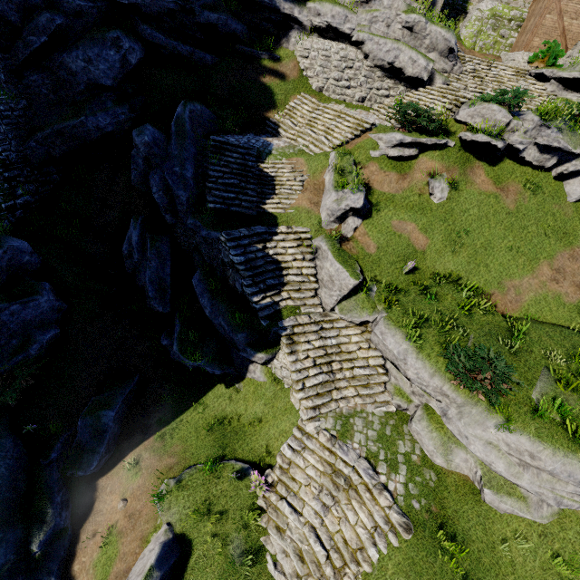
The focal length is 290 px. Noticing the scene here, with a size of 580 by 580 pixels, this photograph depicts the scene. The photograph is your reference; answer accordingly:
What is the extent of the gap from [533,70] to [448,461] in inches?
905

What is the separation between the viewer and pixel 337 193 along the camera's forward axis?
508 inches

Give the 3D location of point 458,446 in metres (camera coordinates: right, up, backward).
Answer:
(5.47, -5.08, -9.43)

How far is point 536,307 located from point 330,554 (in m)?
12.2

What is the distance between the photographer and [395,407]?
10992 millimetres

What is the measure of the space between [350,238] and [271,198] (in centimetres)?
417

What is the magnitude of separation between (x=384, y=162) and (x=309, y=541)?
15293mm

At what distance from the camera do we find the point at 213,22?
14.6 meters

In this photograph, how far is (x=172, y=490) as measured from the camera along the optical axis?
927cm

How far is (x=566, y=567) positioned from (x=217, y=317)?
40.8ft

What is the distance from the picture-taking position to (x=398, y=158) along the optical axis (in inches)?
556

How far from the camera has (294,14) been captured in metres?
16.1

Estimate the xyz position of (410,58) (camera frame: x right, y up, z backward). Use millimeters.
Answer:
(6831, 13074, -16375)

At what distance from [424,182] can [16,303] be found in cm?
1717

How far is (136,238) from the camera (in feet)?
44.0

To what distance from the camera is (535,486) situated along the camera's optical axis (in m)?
7.78

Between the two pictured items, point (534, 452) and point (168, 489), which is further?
point (168, 489)

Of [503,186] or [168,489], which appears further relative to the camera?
[503,186]

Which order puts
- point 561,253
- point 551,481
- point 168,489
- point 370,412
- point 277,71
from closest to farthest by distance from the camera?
point 551,481, point 168,489, point 370,412, point 561,253, point 277,71

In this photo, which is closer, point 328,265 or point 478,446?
point 478,446

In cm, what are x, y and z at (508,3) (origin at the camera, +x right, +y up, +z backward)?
(1518, 1989, -2011)

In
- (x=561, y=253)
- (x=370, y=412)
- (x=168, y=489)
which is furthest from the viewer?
(x=561, y=253)

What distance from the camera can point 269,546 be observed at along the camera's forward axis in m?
8.72
